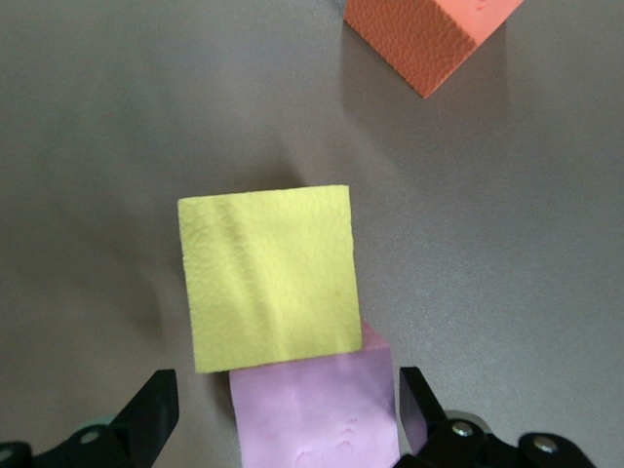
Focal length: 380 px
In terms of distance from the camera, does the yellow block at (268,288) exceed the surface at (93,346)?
No.
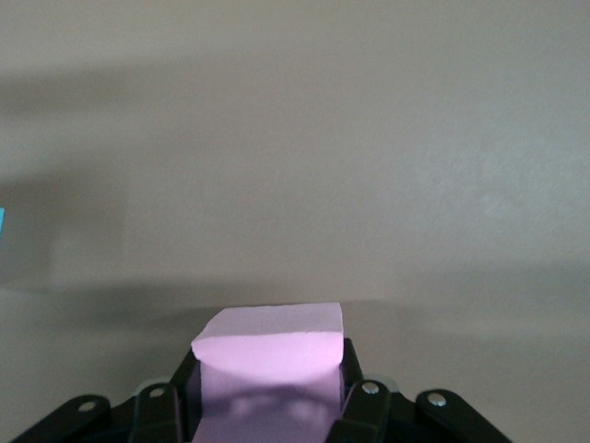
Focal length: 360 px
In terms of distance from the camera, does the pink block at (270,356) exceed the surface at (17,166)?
No.
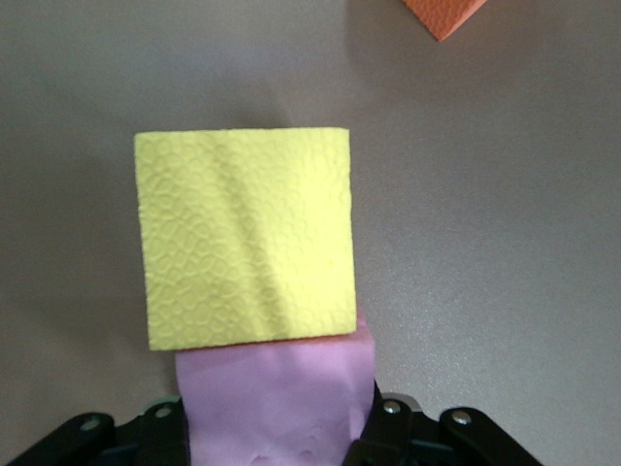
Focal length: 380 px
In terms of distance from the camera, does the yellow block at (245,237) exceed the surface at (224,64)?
No.
